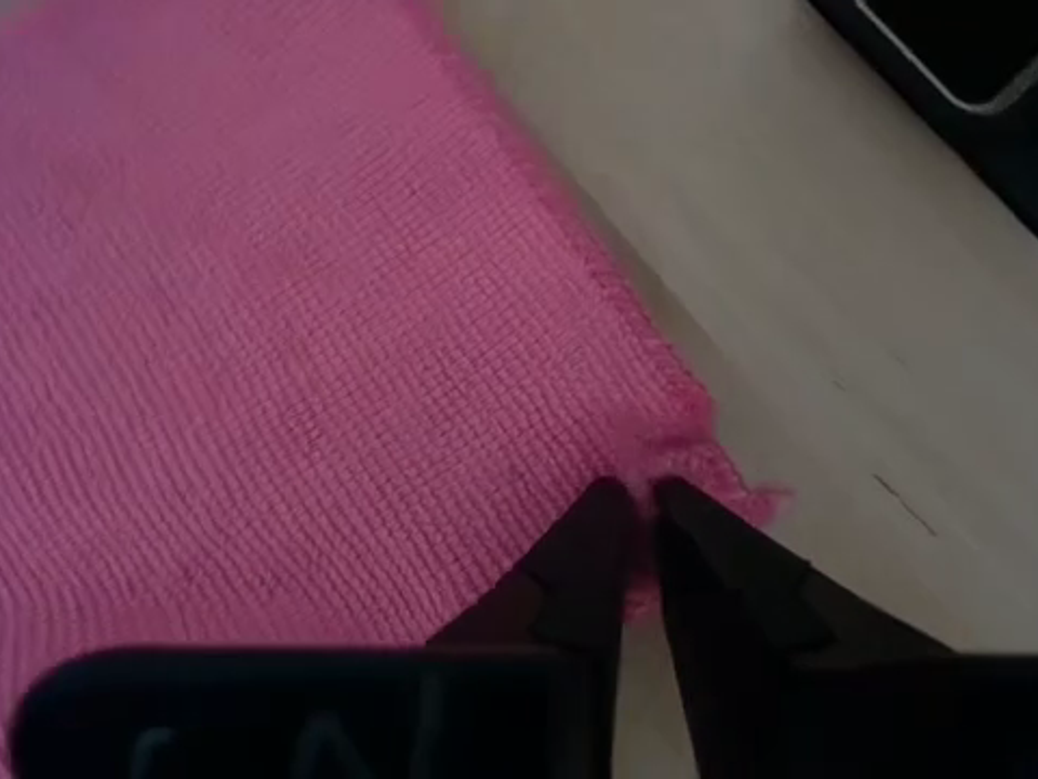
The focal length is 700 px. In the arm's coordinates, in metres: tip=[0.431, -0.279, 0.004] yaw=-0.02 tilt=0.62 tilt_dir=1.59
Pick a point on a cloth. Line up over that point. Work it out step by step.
Cloth: pixel (282, 364)
Spot straight below the gripper: (652, 518)
Gap right in the image ≈ -0.059 m
Gap up in the image ≈ 0.024 m
Image right, in the arm's axes = (cos(yaw), sin(yaw)) = (cos(-0.02), sin(-0.02)) = (1.000, -0.020)
Image up, in the arm's axes = (-sin(yaw), cos(yaw)) = (0.020, 1.000)
Move = gap right × image right + gap up × image up = -0.059 × (1.000, -0.020) + 0.024 × (0.020, 1.000) = (-0.059, 0.025) m
Target = tip + move = (0.431, -0.279) + (-0.059, 0.025) = (0.372, -0.254) m
Length of the move = √((-0.059)² + 0.025²) = 0.064 m
Lined up before the move (within 0.02 m)? 0.064 ≥ 0.02, so no
